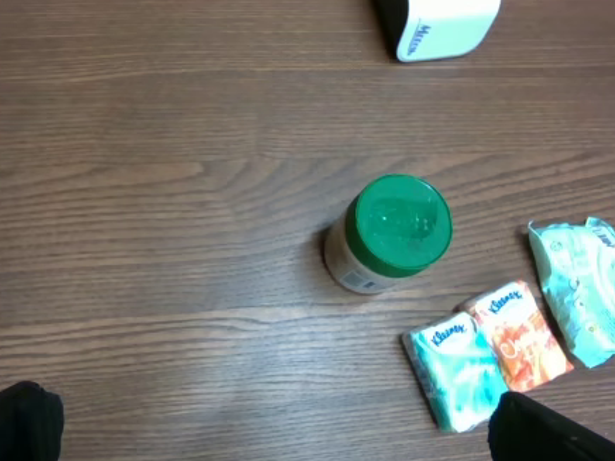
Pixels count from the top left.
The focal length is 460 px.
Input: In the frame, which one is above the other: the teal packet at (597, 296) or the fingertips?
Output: The teal packet at (597, 296).
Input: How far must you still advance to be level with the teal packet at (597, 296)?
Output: Around 23.5 cm.
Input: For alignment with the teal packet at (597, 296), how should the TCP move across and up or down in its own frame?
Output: Right: 25.6 cm and down: 12.0 cm.
